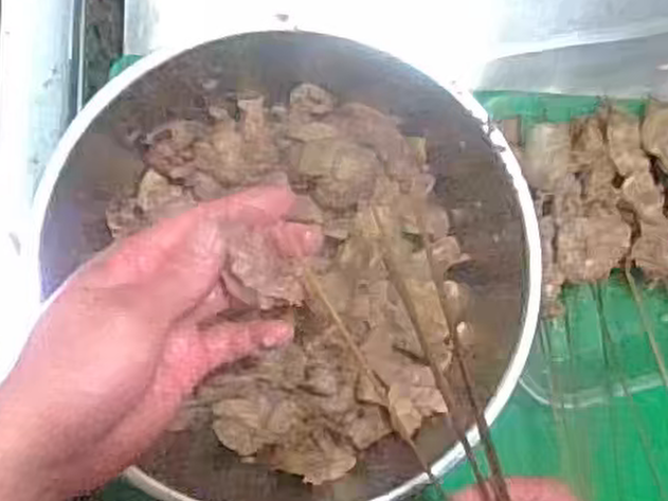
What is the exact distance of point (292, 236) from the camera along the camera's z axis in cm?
42.1

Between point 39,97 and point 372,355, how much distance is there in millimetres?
277

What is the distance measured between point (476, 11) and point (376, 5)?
0.082 metres

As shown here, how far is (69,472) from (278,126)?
0.973 ft

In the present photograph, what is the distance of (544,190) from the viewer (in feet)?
1.875

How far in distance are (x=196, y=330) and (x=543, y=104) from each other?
34.6cm

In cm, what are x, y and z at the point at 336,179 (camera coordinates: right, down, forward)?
(0.2, -4.7, 54.5)

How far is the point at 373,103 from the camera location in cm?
56.7

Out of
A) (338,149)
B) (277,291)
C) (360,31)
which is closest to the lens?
(277,291)

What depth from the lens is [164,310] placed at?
377 mm

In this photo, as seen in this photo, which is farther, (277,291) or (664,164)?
(664,164)

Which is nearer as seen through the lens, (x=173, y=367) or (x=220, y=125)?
(x=173, y=367)

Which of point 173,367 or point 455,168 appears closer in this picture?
point 173,367

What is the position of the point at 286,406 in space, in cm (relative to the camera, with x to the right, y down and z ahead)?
(-3.3, 10.9, 57.6)

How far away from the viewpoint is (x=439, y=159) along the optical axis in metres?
0.584

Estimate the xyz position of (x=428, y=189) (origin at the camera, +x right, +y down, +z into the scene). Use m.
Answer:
(0.068, -0.044, 0.583)

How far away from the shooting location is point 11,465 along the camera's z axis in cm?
34.5

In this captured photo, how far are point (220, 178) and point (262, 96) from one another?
0.066 meters

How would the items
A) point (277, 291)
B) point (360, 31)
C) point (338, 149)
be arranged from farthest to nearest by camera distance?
point (360, 31) > point (338, 149) > point (277, 291)

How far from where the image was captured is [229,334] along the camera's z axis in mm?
432

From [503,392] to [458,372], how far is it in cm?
7.3

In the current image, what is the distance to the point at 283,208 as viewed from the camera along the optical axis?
42.4 cm

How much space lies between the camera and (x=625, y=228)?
1.883 feet
